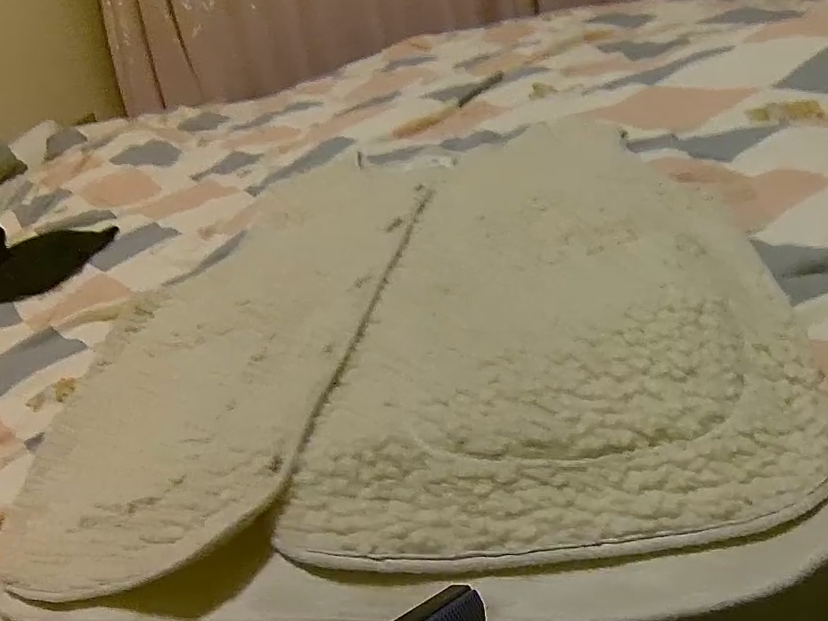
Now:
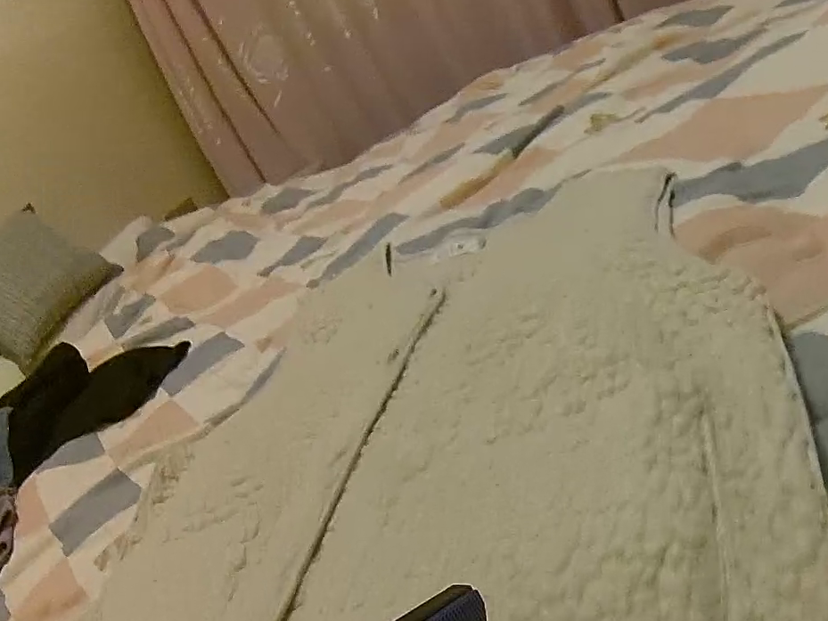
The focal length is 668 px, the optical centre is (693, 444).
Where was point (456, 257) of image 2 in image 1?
[430, 168]
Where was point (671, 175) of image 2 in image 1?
[625, 133]
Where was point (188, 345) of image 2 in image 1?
[116, 230]
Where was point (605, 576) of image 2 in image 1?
[658, 322]
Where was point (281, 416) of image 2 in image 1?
[271, 266]
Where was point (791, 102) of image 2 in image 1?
[720, 97]
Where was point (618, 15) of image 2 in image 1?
[535, 7]
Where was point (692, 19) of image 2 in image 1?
[619, 20]
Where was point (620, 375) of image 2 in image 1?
[635, 231]
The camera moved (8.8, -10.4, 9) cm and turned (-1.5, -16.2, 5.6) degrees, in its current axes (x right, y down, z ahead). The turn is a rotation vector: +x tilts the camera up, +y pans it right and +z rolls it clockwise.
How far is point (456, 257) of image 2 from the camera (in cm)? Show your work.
In image 1: (430, 168)
Lens distortion: too large to triangulate
Depth ≈ 51.4 cm
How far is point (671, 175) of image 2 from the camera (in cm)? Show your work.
In image 1: (625, 133)
Lens distortion: too large to triangulate
Depth ≈ 49.7 cm
